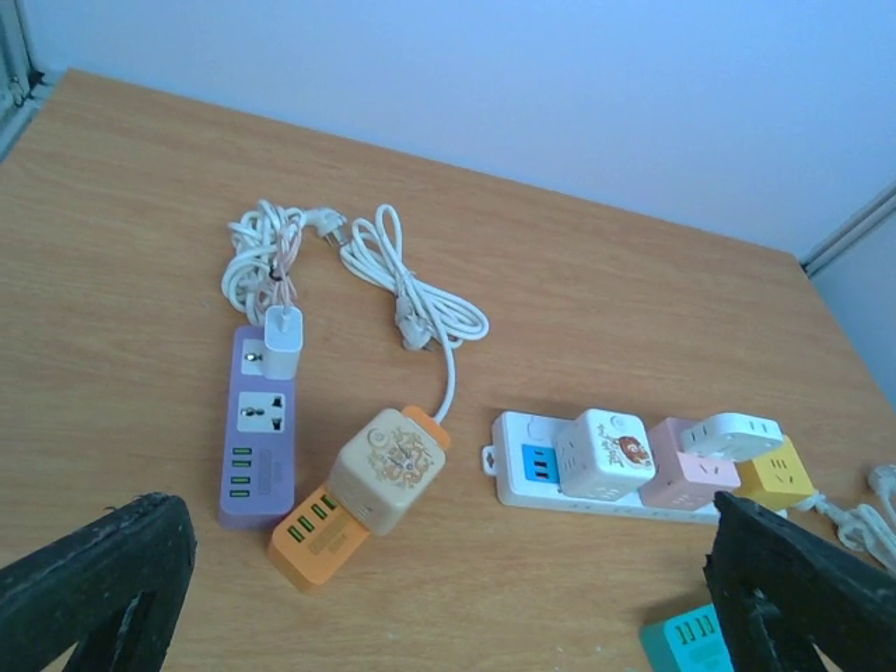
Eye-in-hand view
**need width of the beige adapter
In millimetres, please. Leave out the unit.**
56

